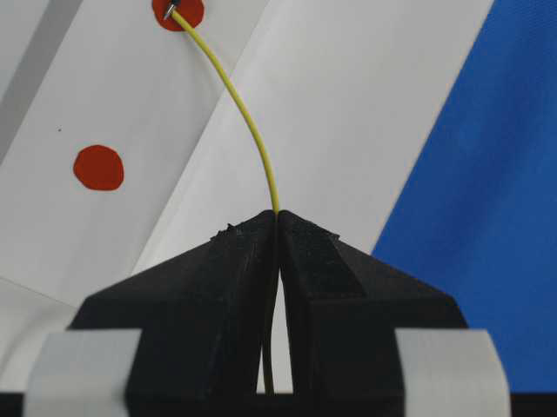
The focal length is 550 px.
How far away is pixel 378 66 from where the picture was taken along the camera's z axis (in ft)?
0.72

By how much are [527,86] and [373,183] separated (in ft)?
0.28

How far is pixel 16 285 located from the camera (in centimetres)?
20.1

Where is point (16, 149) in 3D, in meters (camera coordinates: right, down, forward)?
(-0.082, -0.018, 0.180)

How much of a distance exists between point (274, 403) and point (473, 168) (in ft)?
0.65

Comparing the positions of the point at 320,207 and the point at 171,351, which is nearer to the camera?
the point at 171,351

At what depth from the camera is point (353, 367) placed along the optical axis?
2.57 inches

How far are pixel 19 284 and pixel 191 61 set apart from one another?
3.75 inches

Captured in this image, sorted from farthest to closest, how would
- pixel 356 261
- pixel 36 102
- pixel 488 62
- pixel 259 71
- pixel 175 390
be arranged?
1. pixel 488 62
2. pixel 259 71
3. pixel 36 102
4. pixel 356 261
5. pixel 175 390

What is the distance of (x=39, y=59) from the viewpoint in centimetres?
18.3

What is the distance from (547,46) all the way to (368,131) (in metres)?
0.09

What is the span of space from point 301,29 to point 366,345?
163 millimetres

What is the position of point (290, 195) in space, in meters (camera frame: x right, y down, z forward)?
(0.009, -0.004, 0.221)

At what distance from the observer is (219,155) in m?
0.21

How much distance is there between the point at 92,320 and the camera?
72 mm

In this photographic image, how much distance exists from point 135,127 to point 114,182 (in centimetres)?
2.0

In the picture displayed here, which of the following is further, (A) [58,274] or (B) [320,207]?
(B) [320,207]

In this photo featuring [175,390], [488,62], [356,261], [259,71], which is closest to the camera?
[175,390]

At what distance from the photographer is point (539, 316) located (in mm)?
260

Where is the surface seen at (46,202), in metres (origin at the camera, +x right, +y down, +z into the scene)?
(-0.074, -0.001, 0.184)

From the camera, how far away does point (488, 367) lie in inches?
2.55

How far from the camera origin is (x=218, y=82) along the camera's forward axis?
190mm

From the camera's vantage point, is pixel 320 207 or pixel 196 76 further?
pixel 320 207
